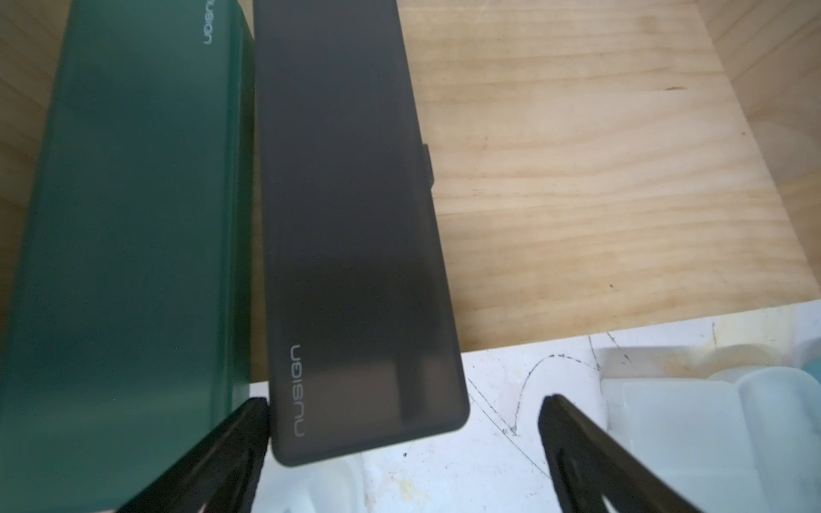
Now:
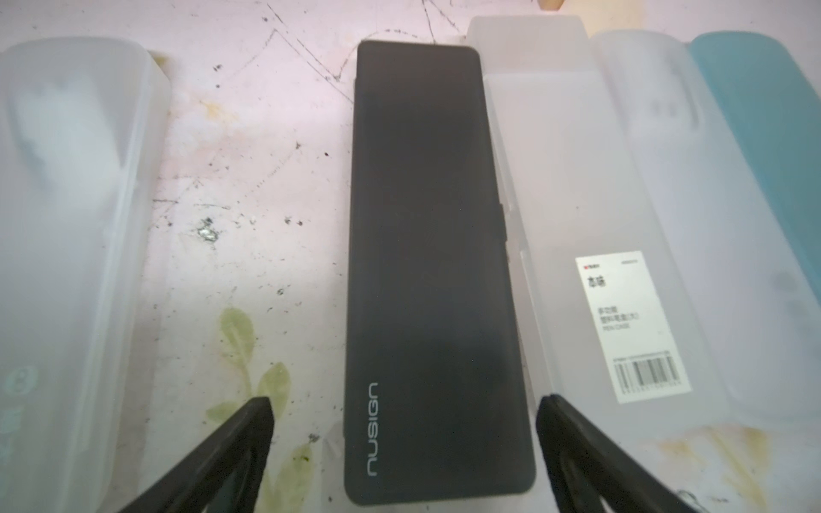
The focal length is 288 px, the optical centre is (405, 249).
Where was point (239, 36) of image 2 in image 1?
hidden
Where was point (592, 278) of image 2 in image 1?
out of view
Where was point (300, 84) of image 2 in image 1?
[481, 444]
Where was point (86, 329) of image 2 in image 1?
out of view
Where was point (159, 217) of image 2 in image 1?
out of view
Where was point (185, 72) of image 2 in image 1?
hidden
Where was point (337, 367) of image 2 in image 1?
out of view
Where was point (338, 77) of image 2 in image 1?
[514, 428]
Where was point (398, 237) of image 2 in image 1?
out of view
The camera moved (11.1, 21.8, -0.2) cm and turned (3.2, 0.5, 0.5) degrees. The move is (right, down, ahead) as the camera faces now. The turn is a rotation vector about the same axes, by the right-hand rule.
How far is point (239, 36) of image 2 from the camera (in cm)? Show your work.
Match in image 1: hidden, so can't triangulate
Depth by eye ≈ 18.3 cm
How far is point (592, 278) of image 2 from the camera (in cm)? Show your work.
Match in image 1: out of view, so can't triangulate
Depth by eye ≈ 12.8 cm
